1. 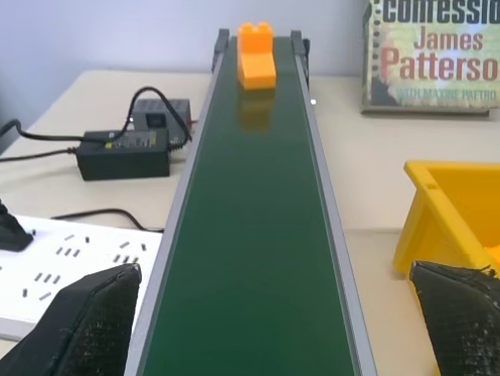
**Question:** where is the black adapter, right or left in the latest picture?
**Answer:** Left

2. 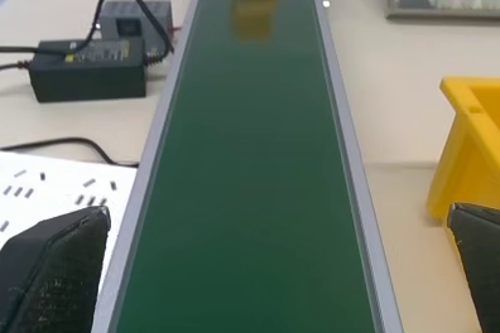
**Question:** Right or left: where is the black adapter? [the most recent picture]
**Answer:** Left

